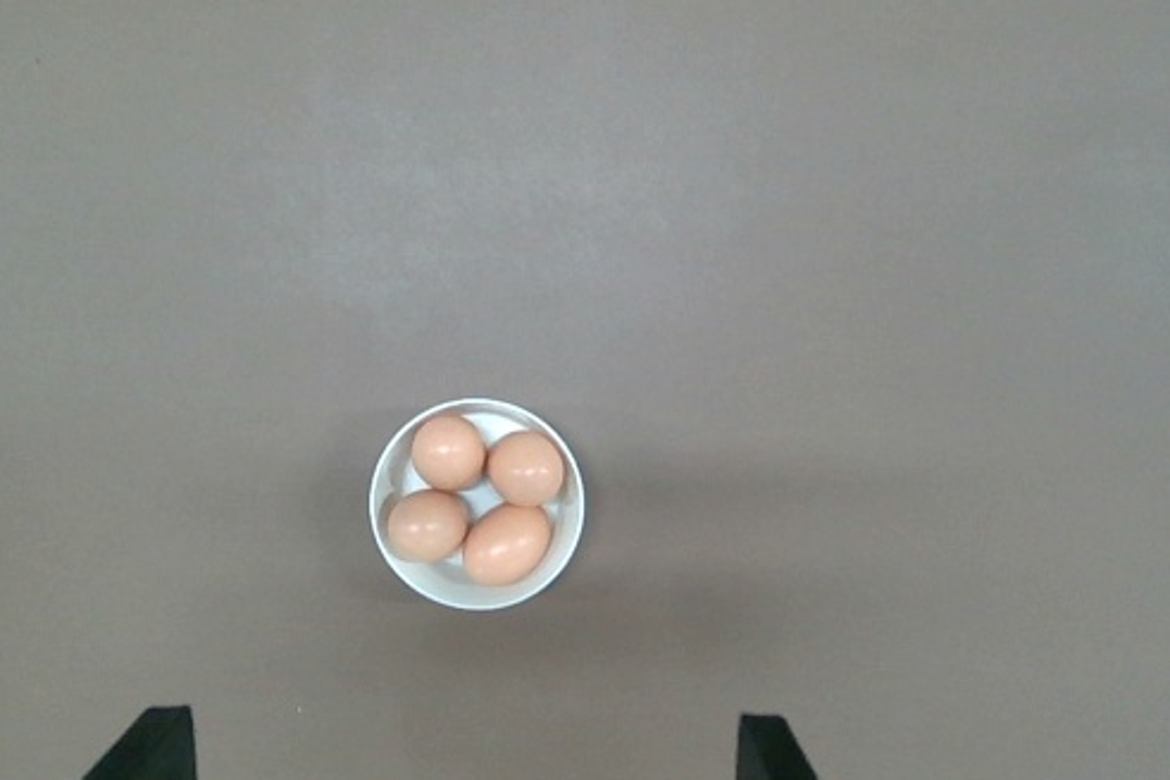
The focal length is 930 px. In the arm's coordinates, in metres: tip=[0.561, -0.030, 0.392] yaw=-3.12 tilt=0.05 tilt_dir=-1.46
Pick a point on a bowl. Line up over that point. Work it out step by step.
Bowl: at (480, 506)
Spot straight below the gripper: (512, 467)
Offset right in the image ~ -0.021 m
Offset up in the image ~ -0.028 m
Image right, in the arm's axes = (cos(yaw), sin(yaw)) = (cos(-3.12), sin(-3.12)) = (-1.000, -0.022)
Image up, in the arm's axes = (-sin(yaw), cos(yaw)) = (0.022, -1.000)
Move = offset right * image right + offset up * image up = -0.021 * (-1.000, -0.022) + (-0.028) * (0.022, -1.000) = (0.020, 0.028) m
Goal = tip + move = (0.561, -0.030) + (0.020, 0.028) = (0.581, -0.002) m
Distance to move = sqrt(0.020**2 + 0.028**2) = 0.034 m
Lined up before the move (within 0.02 m)? 0.034 >= 0.02, so no
